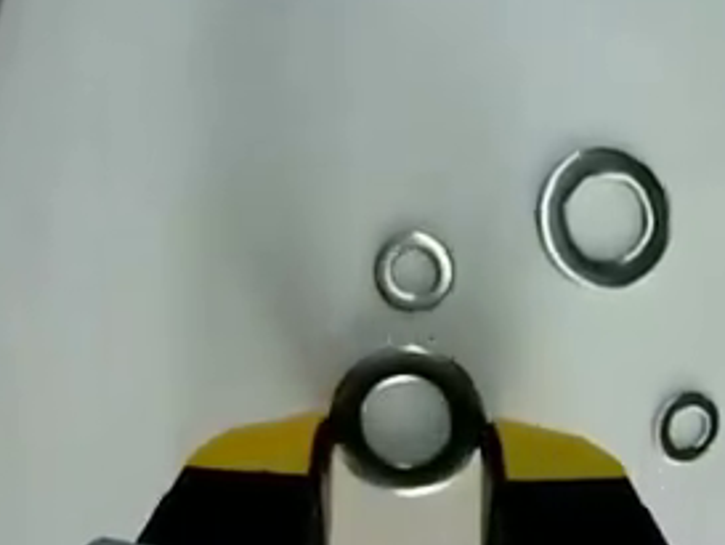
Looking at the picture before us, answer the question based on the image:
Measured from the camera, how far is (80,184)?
143mm

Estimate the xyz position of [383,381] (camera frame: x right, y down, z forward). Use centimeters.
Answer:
(0.5, 2.5, 12.7)

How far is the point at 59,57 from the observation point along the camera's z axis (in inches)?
5.84

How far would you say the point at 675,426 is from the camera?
0.121 meters

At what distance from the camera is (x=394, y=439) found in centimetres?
12.8

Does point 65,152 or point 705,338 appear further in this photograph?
point 65,152

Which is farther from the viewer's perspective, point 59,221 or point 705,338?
point 59,221

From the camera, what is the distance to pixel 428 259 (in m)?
0.131

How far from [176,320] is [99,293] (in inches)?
0.96

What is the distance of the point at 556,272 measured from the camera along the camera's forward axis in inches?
5.04

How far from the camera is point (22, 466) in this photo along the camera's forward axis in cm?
13.9

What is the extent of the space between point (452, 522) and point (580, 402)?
0.136 ft

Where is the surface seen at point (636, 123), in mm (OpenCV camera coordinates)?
(70, -36, 128)

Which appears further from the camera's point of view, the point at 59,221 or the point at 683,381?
the point at 59,221

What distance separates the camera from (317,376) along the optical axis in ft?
0.433

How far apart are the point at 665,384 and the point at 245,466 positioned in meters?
0.098

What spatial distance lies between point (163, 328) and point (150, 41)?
8.1 centimetres

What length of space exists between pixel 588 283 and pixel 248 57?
10.4 centimetres

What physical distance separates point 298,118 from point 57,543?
142 mm

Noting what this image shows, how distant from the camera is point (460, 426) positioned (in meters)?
0.124

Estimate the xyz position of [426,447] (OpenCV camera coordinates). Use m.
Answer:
(0.014, 0.041, 0.127)
